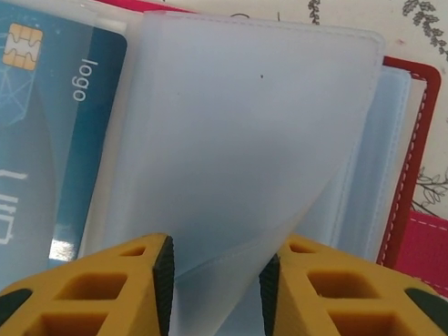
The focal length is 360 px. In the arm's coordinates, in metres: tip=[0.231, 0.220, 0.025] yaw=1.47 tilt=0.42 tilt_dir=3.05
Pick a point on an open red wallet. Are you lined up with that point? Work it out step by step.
Open red wallet: pixel (414, 147)
Where the gripper would land: (217, 250)
Error right in the image ~ 0.059 m
Error up in the image ~ 0.025 m
Image right, in the arm's axes = (cos(yaw), sin(yaw)) = (cos(1.47), sin(1.47)) = (0.101, 0.995)
Image up, in the arm's axes = (-sin(yaw), cos(yaw)) = (-0.995, 0.101)
Move = error right * image right + error up * image up = 0.059 * (0.101, 0.995) + 0.025 * (-0.995, 0.101) = (-0.019, 0.061) m
Goal = tip + move = (0.231, 0.220) + (-0.019, 0.061) = (0.212, 0.281) m
Distance to move = sqrt((-0.019)**2 + 0.061**2) = 0.064 m
Lined up (within 0.02 m)? 0.064 >= 0.02, so no
